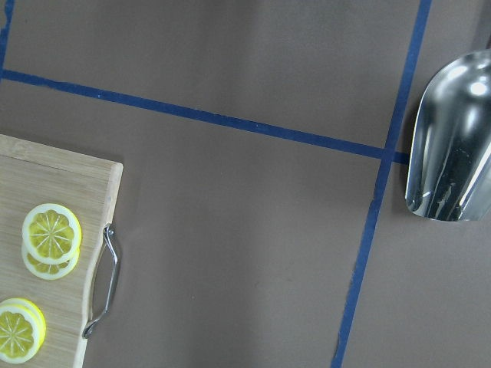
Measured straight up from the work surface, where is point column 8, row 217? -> 0.017 metres
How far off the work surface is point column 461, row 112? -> 0.031 metres
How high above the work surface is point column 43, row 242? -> 0.025 metres
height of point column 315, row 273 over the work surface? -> 0.000 metres
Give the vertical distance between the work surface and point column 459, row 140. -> 0.028 metres
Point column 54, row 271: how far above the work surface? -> 0.022 metres
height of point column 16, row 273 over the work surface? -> 0.018 metres
